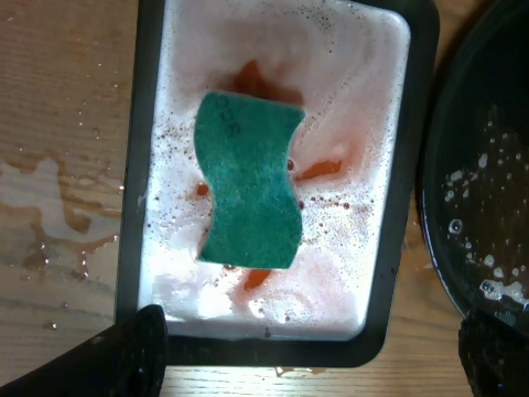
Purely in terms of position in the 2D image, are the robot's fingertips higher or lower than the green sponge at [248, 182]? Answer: lower
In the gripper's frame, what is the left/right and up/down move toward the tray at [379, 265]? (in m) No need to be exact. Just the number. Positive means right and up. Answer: 0.05, -0.10
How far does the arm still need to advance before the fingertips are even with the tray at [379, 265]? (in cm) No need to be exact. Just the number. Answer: 16
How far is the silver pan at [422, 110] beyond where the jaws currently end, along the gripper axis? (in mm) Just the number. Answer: 209
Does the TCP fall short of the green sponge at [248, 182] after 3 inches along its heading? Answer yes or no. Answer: yes
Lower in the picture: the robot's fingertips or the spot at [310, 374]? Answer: the spot at [310, 374]
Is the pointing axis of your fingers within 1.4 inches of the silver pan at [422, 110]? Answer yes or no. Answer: no
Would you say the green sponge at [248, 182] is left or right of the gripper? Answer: left
